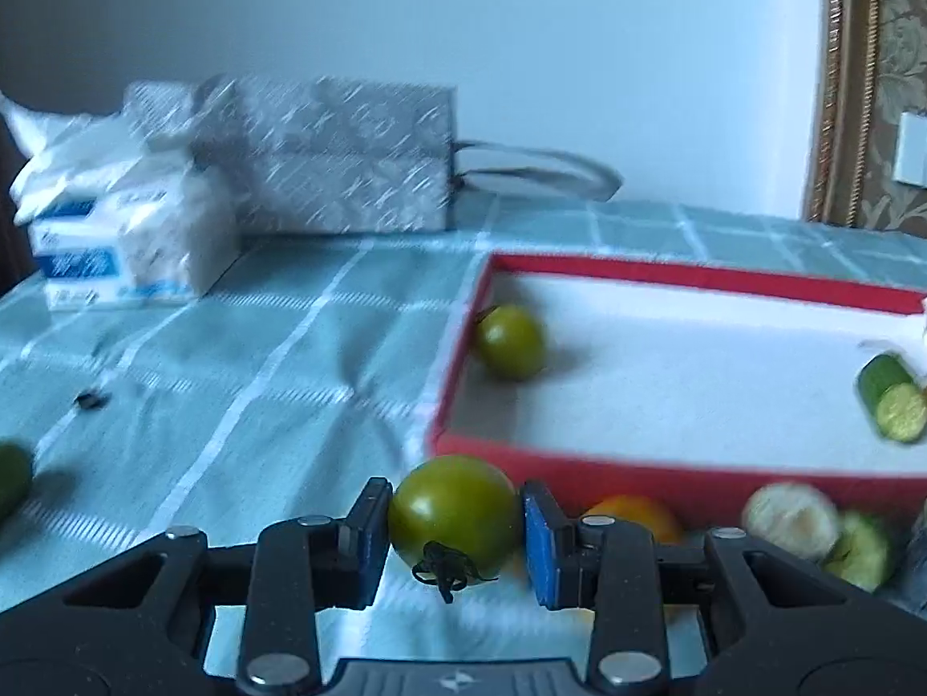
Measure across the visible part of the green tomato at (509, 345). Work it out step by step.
True size ≈ 3.5 cm
Opposite edges: (509, 305), (509, 380)
Size in the image = 380 − 305 = 75 px
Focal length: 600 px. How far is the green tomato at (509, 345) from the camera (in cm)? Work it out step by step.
Depth = focal length × true size / size in the image = 600 × 3.5 / 75 = 28.0 cm
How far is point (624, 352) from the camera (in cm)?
31.1
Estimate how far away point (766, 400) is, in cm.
27.0
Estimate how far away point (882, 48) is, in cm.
51.0
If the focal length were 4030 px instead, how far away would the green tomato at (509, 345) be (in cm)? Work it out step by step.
Depth = focal length × true size / size in the image = 4030 × 3.5 / 75 = 188.1 cm
